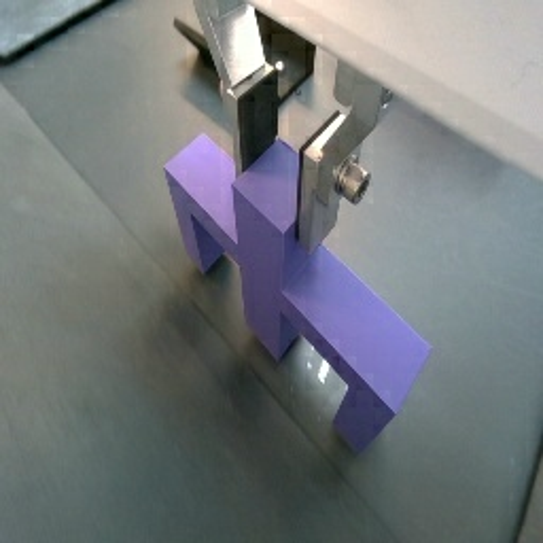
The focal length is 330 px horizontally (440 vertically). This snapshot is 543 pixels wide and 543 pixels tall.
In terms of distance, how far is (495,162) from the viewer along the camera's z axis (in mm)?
297

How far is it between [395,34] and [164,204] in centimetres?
24.2

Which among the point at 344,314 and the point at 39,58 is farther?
the point at 39,58

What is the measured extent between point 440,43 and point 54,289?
0.267 meters

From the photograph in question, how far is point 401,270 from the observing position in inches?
9.84

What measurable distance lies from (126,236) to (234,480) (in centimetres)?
15.9

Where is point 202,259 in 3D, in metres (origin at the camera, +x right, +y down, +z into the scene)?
(-0.045, -0.006, 0.236)

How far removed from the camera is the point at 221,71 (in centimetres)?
13.0

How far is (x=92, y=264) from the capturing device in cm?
25.0

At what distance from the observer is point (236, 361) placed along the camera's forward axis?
221mm

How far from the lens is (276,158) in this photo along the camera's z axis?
0.150 meters

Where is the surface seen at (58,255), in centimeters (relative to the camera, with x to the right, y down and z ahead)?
(-16.0, -0.9, 25.4)

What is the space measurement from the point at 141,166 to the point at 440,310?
10.40 inches

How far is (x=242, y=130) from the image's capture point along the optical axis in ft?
0.455

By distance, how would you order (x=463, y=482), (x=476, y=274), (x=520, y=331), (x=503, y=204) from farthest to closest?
(x=503, y=204) → (x=476, y=274) → (x=520, y=331) → (x=463, y=482)

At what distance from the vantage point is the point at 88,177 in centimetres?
29.6

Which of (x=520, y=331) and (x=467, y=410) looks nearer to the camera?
(x=467, y=410)

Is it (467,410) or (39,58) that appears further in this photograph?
(39,58)

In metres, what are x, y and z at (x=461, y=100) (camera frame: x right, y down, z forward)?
(0.037, -0.024, 0.063)

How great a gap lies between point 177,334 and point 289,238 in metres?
0.122

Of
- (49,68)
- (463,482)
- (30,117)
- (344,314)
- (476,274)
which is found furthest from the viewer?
(49,68)

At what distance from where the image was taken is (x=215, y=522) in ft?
0.598

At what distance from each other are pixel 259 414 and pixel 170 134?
219mm
